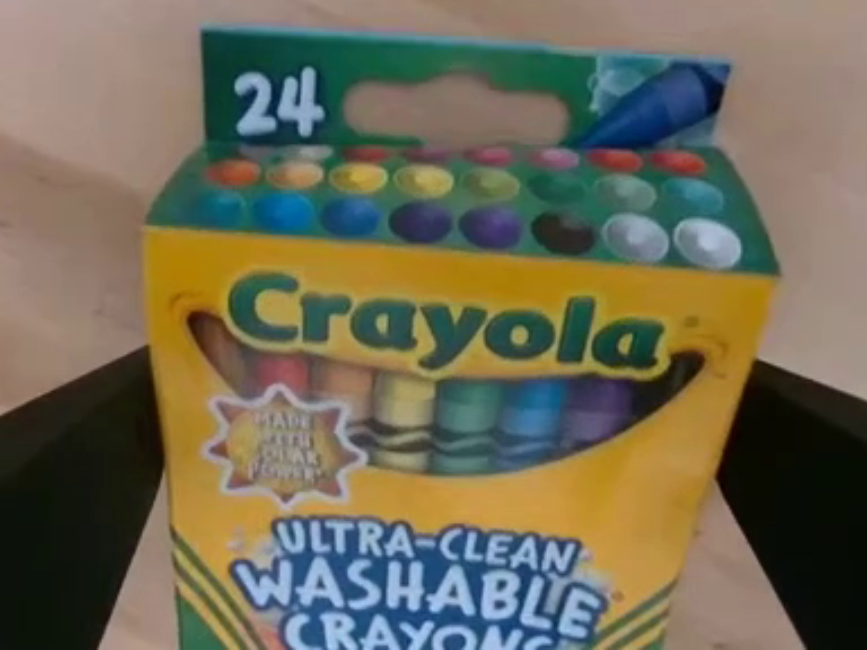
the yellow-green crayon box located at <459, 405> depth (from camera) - 0.09 m
